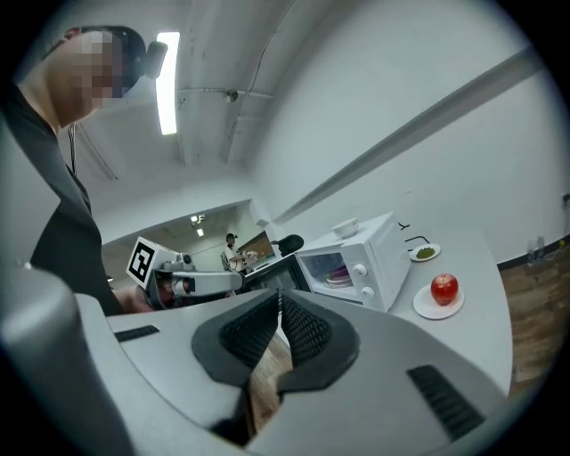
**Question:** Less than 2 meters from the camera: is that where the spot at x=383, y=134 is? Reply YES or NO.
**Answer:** YES

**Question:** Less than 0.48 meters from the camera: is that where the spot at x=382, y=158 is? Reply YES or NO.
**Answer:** NO

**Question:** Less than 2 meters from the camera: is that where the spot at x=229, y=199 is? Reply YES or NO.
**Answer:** NO

